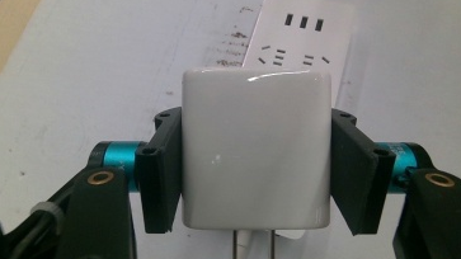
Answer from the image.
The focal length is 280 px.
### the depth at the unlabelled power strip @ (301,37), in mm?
249 millimeters.

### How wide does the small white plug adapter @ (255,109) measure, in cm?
4.7 centimeters.

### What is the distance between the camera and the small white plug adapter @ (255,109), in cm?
8.8 centimeters.

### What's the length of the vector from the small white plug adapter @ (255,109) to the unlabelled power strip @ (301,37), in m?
0.187 meters.

